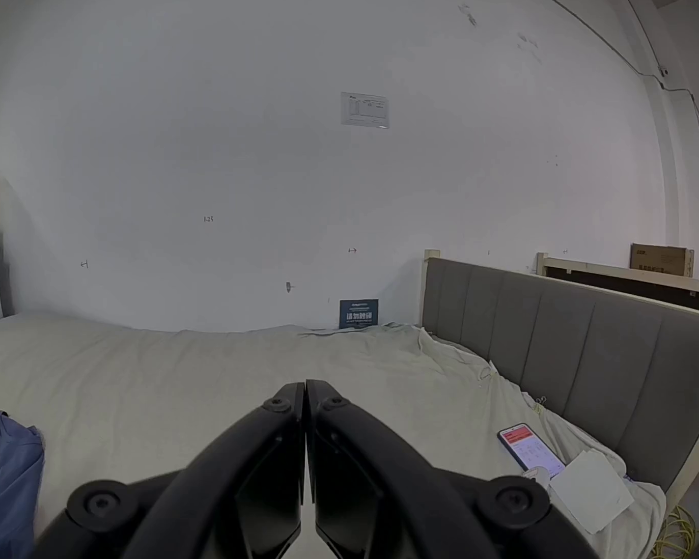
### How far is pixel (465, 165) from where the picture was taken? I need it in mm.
Roughly 1303 millimeters.

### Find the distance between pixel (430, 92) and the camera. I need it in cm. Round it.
Roughly 121 centimeters.

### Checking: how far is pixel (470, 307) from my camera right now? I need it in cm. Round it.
Roughly 89 centimeters.

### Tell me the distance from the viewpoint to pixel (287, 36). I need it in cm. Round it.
Roughly 100 centimeters.

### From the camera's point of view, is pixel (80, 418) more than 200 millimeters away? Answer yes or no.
Yes.

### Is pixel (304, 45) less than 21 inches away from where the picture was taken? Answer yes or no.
No.

